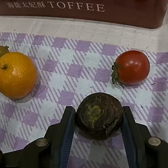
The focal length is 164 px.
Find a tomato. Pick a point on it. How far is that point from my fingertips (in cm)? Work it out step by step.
Where the fingertips would meet: at (98, 114), depth: about 12.9 cm
Tomato: at (132, 67), depth: about 12.0 cm
Ahead = object depth - fingertip depth = 12.0 - 12.9 = -0.9 cm
Right of the fingertips: about 2.5 cm
Down from the fingertips: about -3.8 cm
Distance = sqrt(ahead^2 + right^2 + down^2) = sqrt((-0.9)^2 + 2.5^2 + (-3.8)^2) = 4.6 cm
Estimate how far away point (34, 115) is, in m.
0.133
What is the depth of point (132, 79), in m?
0.123
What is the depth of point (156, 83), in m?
0.135
